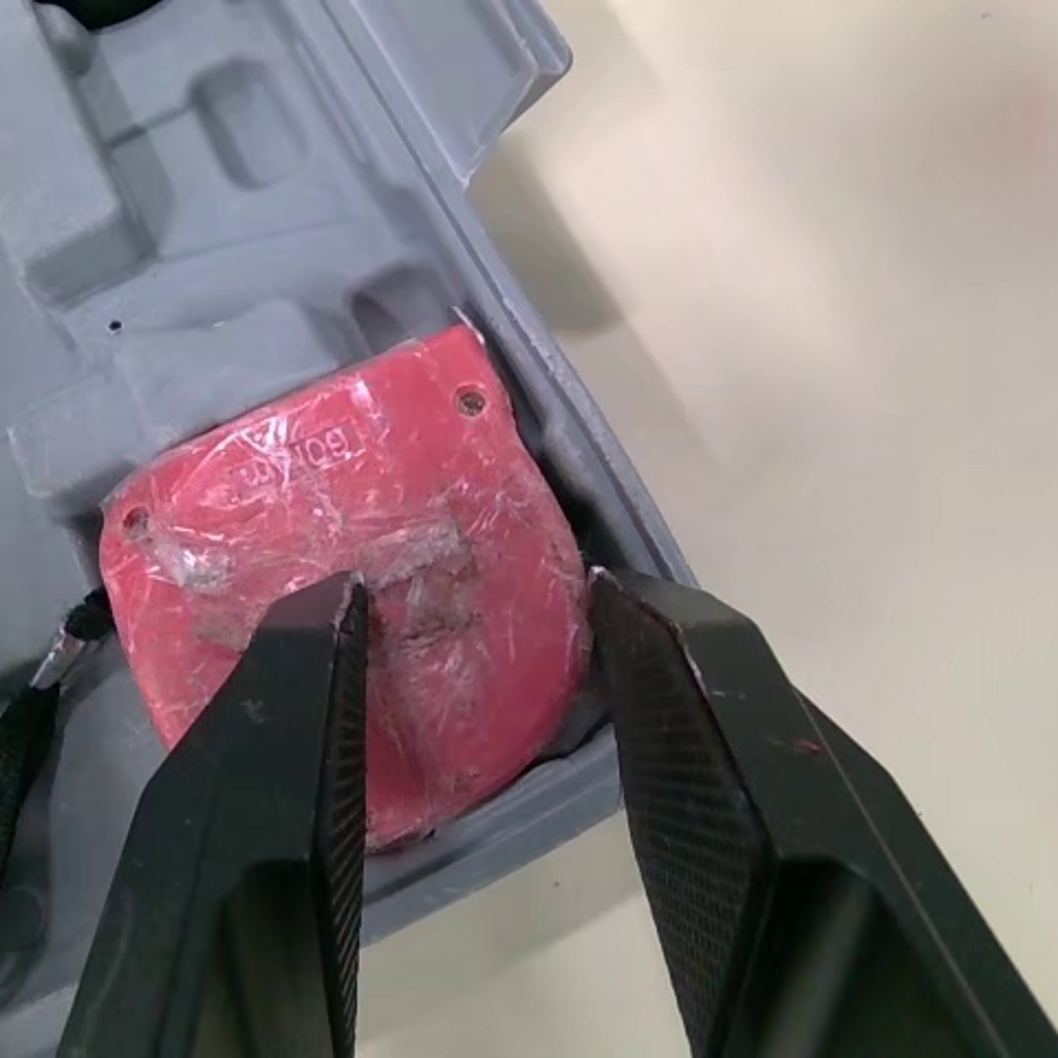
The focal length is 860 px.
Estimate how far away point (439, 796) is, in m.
0.10
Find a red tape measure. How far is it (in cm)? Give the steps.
Position in the image: (294, 519)
Edges: (261, 409), (451, 816)
Apparent span = √((451 - 261)² + (816 - 409)²) = 449 px
Real span ≈ 5.5 cm
Distance = focal length · real span / apparent span = 860 · 5.5 / 449 = 10.5 cm
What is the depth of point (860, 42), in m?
0.13
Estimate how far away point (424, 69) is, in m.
0.12
